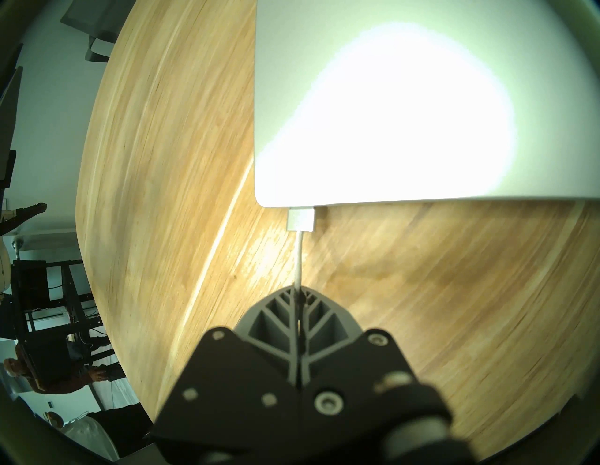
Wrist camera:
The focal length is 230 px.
What's the 3D distance the spot at pixel x=194, y=339 to the spot at pixel x=155, y=244?
(A) 4.3 inches
(B) 7.5 inches
-> A
I want to know how far the spot at pixel x=194, y=339 is from the camera.
(A) 16.3 inches
(B) 8.1 inches
-> B
The spot at pixel x=274, y=118 is how far from the camera?
(A) 3.4 inches
(B) 4.9 inches
-> B
I need the depth offset of the spot at pixel x=93, y=258 relative to the spot at pixel x=147, y=236, please.
(A) 2.9 inches
(B) 1.6 inches
(C) 5.4 inches
(D) 0.9 inches
-> C
Any idea how far the spot at pixel x=316, y=12 is from the spot at pixel x=93, y=258?
(A) 45.5 inches
(B) 20.3 inches
(C) 30.4 inches
-> B
Between the spot at pixel x=155, y=244 and the spot at pixel x=316, y=12, which is at greater depth?
(A) the spot at pixel x=316, y=12
(B) the spot at pixel x=155, y=244
-> B
